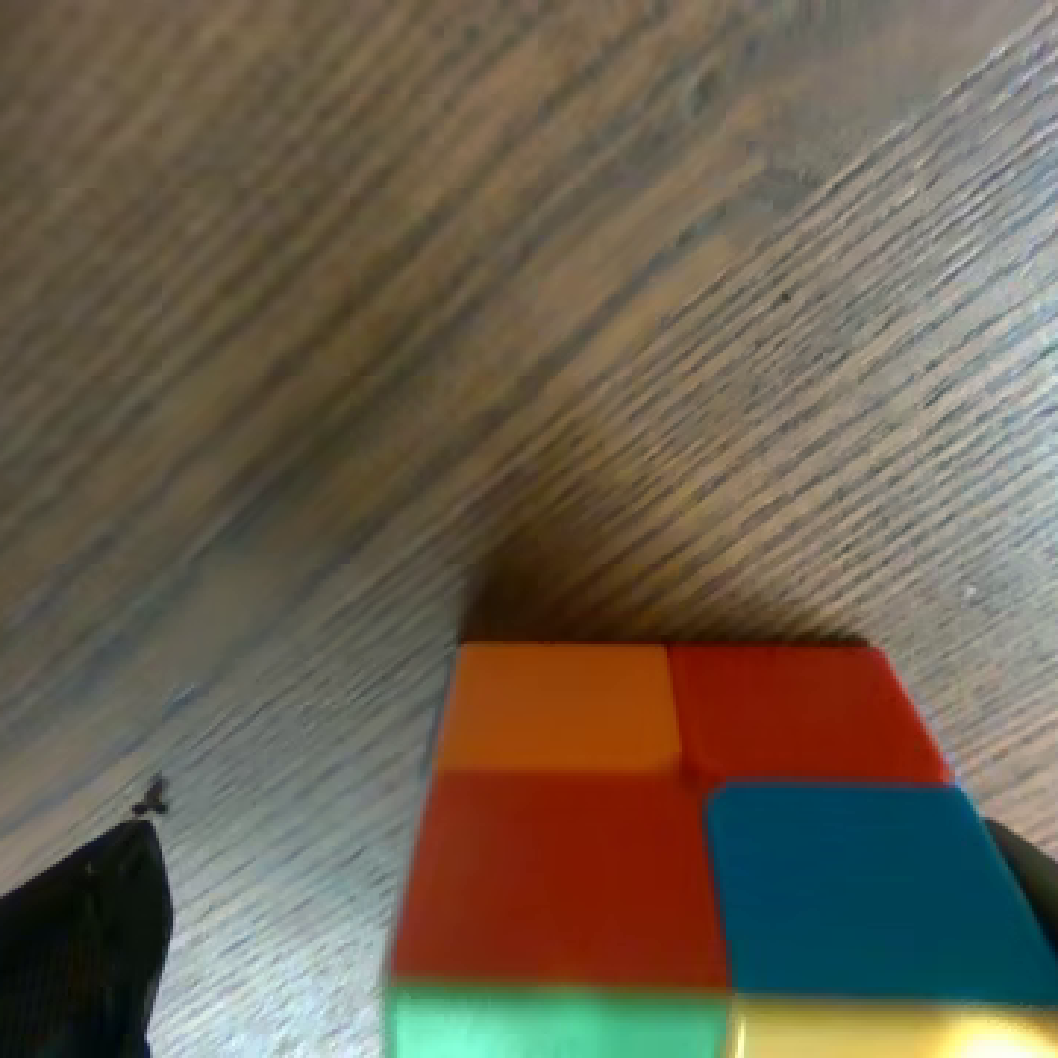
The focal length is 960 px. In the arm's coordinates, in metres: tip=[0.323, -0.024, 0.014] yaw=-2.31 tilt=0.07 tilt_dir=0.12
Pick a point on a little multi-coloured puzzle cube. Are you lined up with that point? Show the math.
Little multi-coloured puzzle cube: pixel (709, 883)
Where the gripper would land: (540, 732)
Error right in the image ≈ 0.015 m
Error up in the image ≈ 0.015 m, after correcting for the viewing angle (in raw pixels, the point is below the landing spot)
Image right, in the arm's axes = (cos(yaw), sin(yaw)) = (cos(-2.31), sin(-2.31)) = (-0.674, -0.739)
Image up, in the arm's axes = (-sin(yaw), cos(yaw)) = (0.739, -0.674)
Move = error right * image right + error up * image up = 0.015 * (-0.674, -0.739) + 0.015 * (0.739, -0.674) = (0.001, -0.021) m
Goal = tip + move = (0.323, -0.024) + (0.001, -0.021) = (0.324, -0.045) m
Length of the move = sqrt(0.001^2 + (-0.021)^2) = 0.021 m
Lined up (within 0.02 m)? 0.021 >= 0.02, so no
